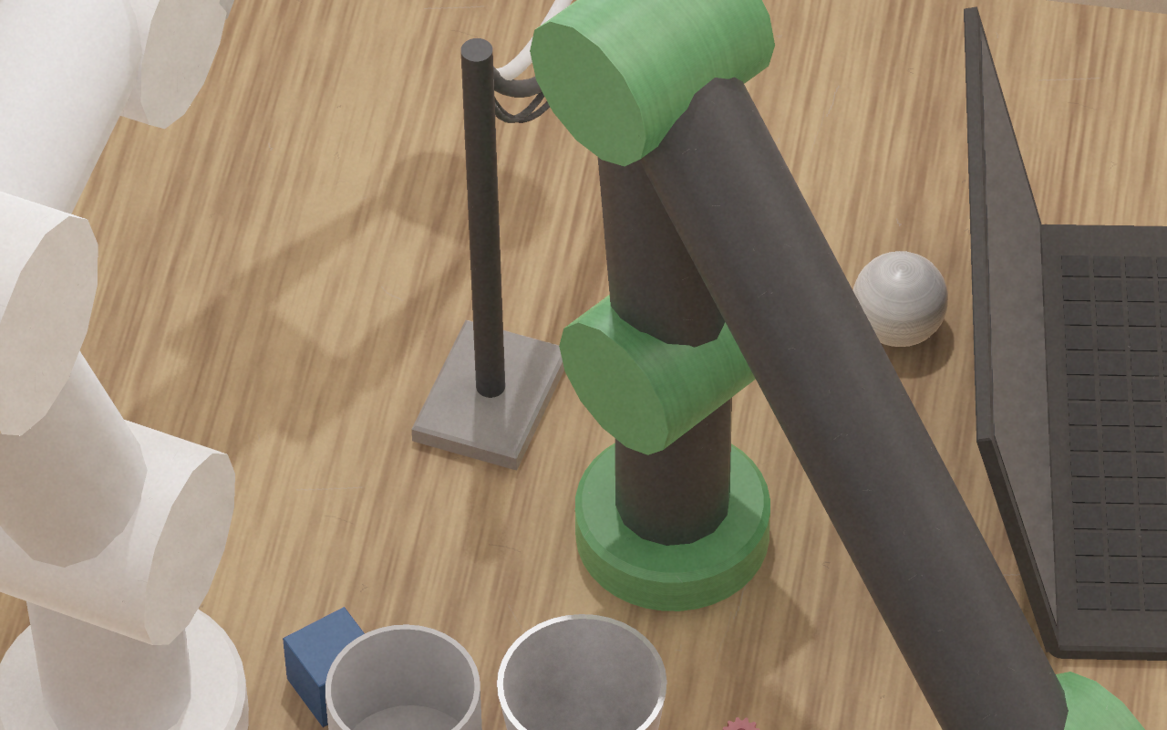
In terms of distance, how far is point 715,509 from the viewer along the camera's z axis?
102.63 inches

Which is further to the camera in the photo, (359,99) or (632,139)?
(359,99)

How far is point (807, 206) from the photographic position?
2375 mm

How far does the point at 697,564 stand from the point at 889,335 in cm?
20.8

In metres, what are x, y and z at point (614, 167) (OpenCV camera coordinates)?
(0.016, -0.102, 2.398)

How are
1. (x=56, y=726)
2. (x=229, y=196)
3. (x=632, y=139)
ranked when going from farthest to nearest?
(x=229, y=196)
(x=56, y=726)
(x=632, y=139)

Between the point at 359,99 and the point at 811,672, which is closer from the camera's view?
the point at 811,672

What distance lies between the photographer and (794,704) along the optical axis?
2.59 metres

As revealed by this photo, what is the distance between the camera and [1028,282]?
269.6 centimetres

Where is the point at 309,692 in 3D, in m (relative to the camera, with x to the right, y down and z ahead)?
(-0.152, 0.182, 2.573)

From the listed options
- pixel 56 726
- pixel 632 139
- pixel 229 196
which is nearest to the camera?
pixel 632 139

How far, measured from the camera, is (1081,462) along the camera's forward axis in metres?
2.68

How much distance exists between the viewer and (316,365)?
274.8 centimetres

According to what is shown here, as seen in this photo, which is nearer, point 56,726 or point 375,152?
point 56,726

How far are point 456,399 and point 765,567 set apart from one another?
21.2 cm

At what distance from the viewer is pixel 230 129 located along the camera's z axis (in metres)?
2.87

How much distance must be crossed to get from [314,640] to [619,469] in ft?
0.64

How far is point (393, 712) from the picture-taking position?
258.3cm

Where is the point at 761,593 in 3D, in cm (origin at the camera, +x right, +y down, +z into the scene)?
(10.2, 13.0, 263.8)

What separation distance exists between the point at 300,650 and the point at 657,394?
26.0 centimetres

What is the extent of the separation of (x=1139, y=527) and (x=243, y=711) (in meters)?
0.52

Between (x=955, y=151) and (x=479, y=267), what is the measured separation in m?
0.38

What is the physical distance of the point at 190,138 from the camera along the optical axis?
2.87 meters
